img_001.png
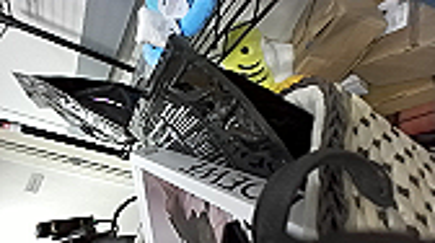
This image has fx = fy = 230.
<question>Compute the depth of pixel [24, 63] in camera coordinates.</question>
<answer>The distance between the camera and pixel [24, 63] comes out to 916 mm.</answer>
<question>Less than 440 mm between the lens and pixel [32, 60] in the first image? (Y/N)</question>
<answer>N</answer>
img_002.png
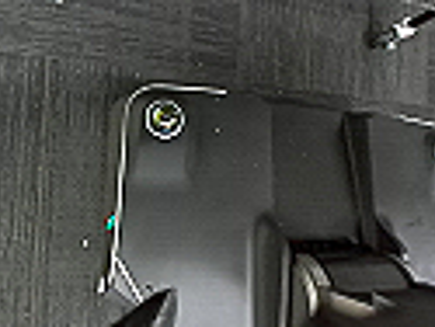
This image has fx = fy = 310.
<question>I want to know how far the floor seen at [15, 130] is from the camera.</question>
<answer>The distance between the camera and the floor seen at [15, 130] comes out to 615 mm.</answer>
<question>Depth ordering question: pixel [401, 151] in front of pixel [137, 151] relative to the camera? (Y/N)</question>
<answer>N</answer>
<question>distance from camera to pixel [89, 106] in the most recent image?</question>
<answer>From where the picture was taken, pixel [89, 106] in the most recent image is about 661 mm away.</answer>
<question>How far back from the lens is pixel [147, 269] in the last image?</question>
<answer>From the look of it, pixel [147, 269] in the last image is 402 mm from the camera.</answer>
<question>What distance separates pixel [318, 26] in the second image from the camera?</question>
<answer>In camera coordinates, pixel [318, 26] in the second image has a depth of 856 mm.</answer>
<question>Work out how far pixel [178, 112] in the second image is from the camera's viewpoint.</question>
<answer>The range from the camera to pixel [178, 112] in the second image is 442 mm.</answer>
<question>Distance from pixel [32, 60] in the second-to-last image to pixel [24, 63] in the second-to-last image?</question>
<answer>The actual distance between pixel [24, 63] in the second-to-last image and pixel [32, 60] in the second-to-last image is close to 51 mm.</answer>
